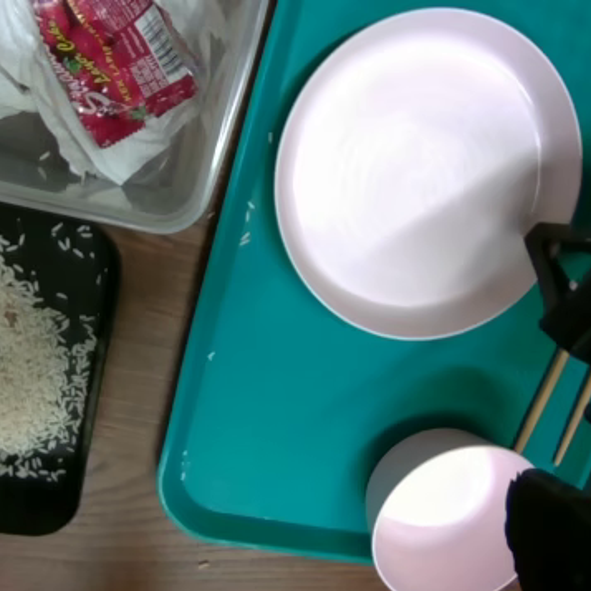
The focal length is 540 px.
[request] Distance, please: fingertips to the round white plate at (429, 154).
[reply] 0.281 m.
